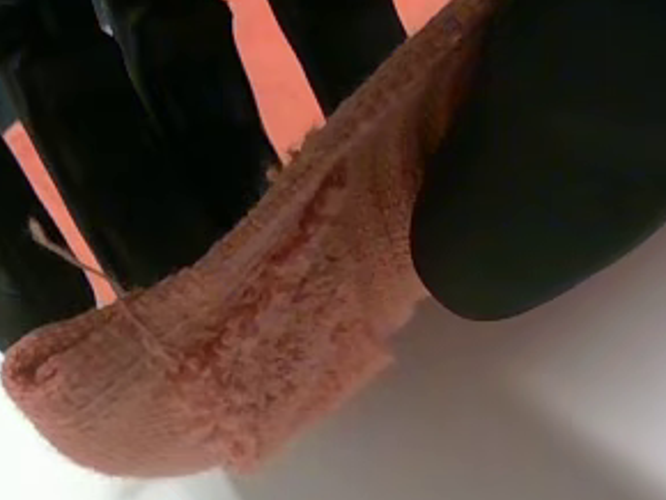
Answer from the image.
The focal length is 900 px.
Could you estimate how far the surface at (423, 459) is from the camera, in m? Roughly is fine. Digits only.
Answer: 0.24
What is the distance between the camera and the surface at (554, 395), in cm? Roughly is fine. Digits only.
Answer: 23
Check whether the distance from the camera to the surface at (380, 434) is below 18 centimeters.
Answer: no
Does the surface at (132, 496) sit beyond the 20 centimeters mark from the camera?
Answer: yes
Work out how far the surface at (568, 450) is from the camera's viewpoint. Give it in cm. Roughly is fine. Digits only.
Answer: 22
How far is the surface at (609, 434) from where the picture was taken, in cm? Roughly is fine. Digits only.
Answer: 22
